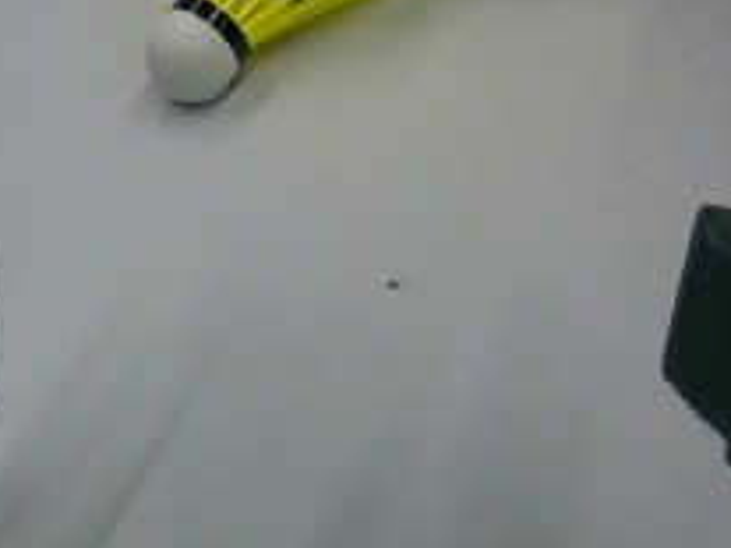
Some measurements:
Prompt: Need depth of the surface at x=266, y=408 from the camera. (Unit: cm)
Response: Estimated at 16.4 cm.

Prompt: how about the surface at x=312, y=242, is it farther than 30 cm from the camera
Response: No.

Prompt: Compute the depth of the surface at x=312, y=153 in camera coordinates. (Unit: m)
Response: The surface at x=312, y=153 sits about 0.213 m away.

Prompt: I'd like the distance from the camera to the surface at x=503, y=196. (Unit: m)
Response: About 0.201 m from the camera.

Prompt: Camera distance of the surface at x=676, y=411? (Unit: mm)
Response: It's 162 mm away.

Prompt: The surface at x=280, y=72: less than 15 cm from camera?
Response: No.

